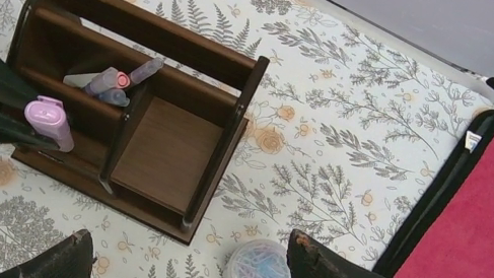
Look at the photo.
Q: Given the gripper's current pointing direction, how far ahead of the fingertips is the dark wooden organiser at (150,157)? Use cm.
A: 14.7 cm.
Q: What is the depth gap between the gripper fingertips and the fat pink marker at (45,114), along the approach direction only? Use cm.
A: 10.2 cm.
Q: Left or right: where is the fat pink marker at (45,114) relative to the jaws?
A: Left.
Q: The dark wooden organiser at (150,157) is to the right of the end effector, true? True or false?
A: False.
